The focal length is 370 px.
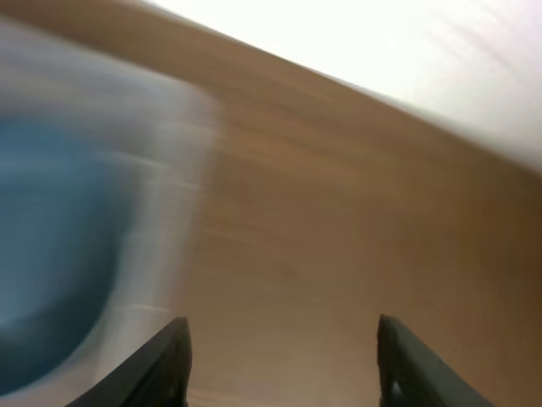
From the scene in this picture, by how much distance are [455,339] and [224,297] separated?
28.5 centimetres

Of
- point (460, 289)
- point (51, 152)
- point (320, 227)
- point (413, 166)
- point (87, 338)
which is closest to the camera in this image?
point (87, 338)

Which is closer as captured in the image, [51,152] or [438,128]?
[51,152]

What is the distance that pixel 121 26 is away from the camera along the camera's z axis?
1.343ft

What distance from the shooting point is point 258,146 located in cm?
42.2

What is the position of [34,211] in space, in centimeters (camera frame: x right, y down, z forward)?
(-21.2, 0.8, 33.0)

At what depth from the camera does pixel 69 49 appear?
38.4 cm

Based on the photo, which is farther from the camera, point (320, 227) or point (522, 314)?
point (522, 314)

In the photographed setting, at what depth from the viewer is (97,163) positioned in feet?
1.18

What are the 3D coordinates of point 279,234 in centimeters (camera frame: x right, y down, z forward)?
(1.0, 3.4, 40.0)

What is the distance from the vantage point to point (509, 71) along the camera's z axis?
423 millimetres

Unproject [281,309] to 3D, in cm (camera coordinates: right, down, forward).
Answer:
(1.1, 10.9, 37.8)

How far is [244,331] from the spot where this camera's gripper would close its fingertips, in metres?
0.28

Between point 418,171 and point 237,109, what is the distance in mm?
252

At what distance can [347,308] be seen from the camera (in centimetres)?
40.1

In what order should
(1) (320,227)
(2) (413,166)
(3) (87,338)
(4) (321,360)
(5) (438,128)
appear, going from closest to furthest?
(3) (87,338), (4) (321,360), (1) (320,227), (2) (413,166), (5) (438,128)

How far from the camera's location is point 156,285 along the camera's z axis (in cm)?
34.8

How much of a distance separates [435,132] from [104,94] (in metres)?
0.43

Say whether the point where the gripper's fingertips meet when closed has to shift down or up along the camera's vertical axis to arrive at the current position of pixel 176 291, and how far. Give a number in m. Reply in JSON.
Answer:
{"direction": "down", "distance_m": 0.049}

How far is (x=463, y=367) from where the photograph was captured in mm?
426

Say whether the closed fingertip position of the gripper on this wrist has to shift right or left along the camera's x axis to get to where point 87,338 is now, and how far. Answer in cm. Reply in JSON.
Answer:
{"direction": "left", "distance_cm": 16.0}

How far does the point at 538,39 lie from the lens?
378mm

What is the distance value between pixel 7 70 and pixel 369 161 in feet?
1.33

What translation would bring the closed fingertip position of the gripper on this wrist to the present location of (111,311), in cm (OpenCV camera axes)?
(-14.4, 6.2, 23.4)

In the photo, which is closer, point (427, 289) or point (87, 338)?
point (87, 338)

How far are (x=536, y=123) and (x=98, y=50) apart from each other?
1.856 feet

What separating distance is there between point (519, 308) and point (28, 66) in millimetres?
645
